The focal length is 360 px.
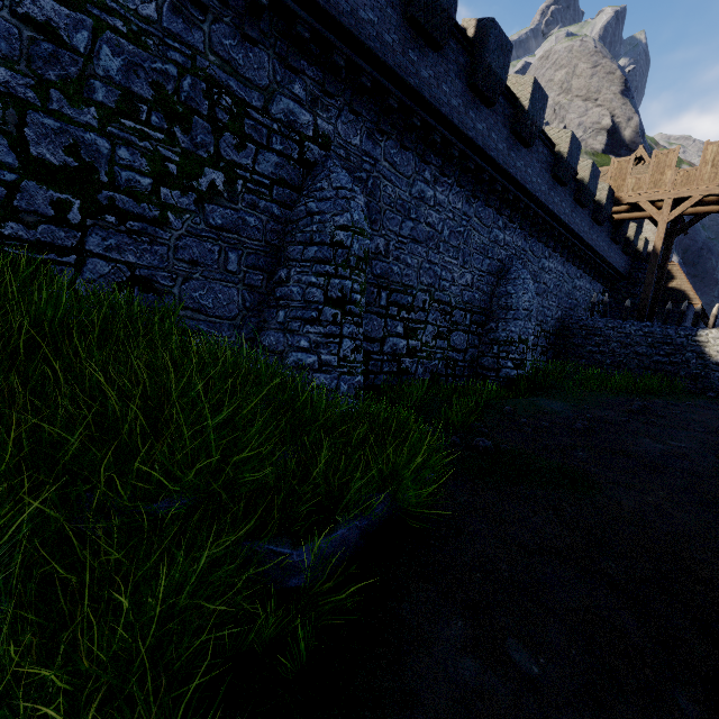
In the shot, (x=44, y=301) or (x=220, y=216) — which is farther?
(x=220, y=216)

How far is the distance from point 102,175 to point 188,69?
265 centimetres

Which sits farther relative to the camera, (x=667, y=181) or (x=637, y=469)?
(x=667, y=181)

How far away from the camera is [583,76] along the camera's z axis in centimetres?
7388

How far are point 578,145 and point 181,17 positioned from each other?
53.9ft

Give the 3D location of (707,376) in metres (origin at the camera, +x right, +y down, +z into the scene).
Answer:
(16.00, 0.80, 16.55)

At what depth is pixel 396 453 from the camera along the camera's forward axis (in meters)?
4.33

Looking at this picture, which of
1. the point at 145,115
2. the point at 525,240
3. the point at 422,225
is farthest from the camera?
the point at 525,240

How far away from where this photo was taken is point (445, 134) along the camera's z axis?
1114cm

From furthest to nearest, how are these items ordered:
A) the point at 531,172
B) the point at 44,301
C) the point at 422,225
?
1. the point at 531,172
2. the point at 422,225
3. the point at 44,301

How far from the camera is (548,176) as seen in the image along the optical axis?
15.9m

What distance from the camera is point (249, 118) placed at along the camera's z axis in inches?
303

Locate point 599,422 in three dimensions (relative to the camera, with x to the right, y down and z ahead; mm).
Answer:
(6797, 1799, 10188)

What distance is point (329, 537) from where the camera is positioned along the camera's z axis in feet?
10.5

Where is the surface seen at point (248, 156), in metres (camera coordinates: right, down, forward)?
(-2.41, -4.41, 7.82)

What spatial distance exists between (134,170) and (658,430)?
13.9 meters

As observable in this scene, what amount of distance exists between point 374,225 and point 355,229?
2336 mm

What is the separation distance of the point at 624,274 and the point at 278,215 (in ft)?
90.3

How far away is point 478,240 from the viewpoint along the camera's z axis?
1412cm

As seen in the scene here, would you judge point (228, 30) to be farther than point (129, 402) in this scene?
Yes

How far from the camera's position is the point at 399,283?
1166cm

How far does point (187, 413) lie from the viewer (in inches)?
108

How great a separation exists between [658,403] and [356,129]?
13807mm
